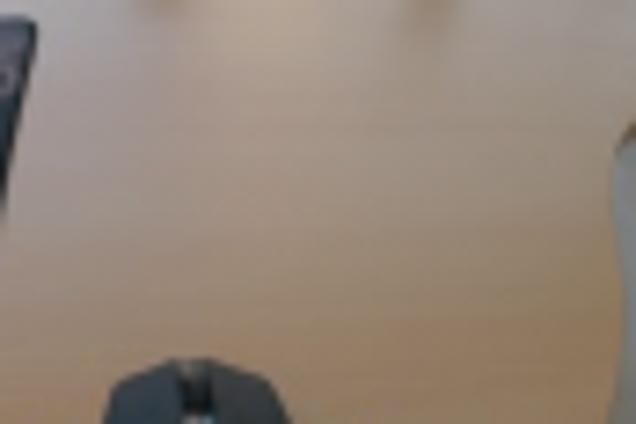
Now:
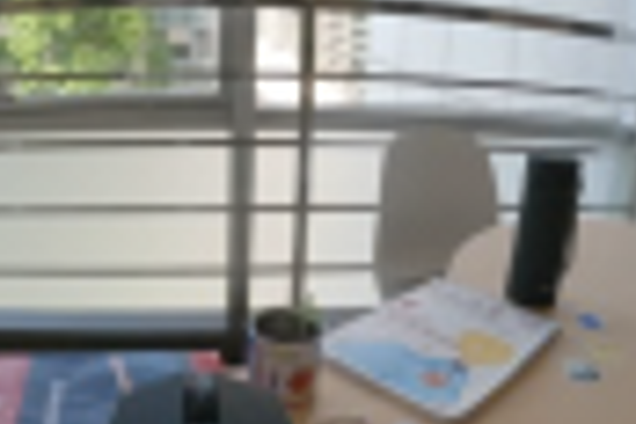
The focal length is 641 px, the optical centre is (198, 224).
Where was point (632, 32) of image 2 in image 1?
out of view
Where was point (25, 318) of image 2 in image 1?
out of view
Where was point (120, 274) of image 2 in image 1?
out of view
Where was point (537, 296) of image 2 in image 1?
out of view
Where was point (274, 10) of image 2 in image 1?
out of view
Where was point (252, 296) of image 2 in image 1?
out of view
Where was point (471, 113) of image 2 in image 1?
out of view
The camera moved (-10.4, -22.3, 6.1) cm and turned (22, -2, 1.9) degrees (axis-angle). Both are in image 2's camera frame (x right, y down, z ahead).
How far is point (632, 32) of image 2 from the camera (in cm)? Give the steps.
In image 1: out of view, so can't triangulate
Depth ≈ 183.5 cm
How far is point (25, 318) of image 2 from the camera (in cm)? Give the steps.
In image 1: out of view, so can't triangulate
Depth ≈ 203.6 cm
